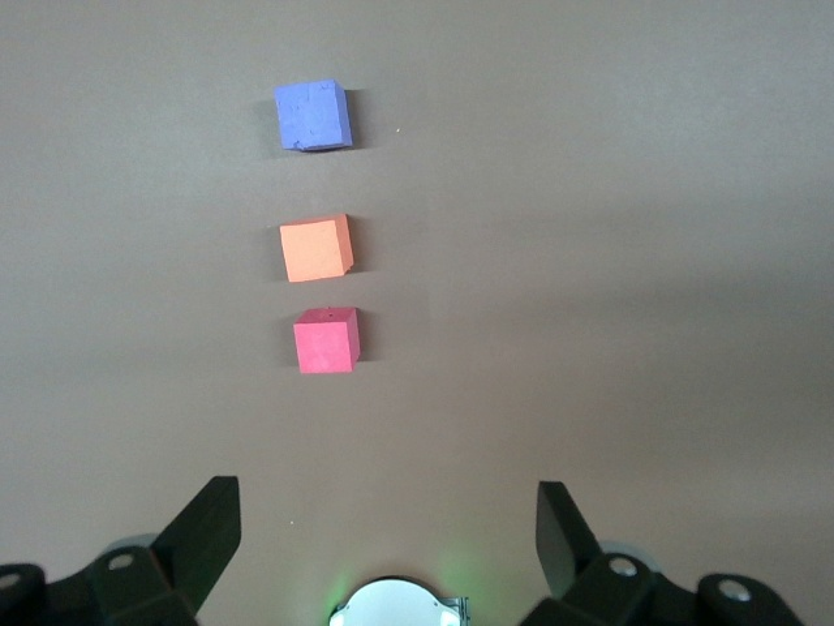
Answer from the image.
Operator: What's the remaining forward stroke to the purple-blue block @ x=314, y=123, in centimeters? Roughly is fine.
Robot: ~35cm.
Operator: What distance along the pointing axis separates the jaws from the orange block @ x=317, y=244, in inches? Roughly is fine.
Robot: ~15in.
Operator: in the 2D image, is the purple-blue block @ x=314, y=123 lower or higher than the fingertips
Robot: Higher.
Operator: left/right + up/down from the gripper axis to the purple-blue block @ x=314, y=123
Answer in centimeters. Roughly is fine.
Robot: 9cm to the left, then 22cm up.
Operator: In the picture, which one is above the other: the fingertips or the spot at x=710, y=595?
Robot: The fingertips.
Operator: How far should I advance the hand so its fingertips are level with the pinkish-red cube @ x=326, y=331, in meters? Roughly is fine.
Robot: ~0.39m.
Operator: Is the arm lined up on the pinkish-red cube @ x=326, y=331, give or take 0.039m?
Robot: No.
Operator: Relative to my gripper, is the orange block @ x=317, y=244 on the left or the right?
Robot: Left.
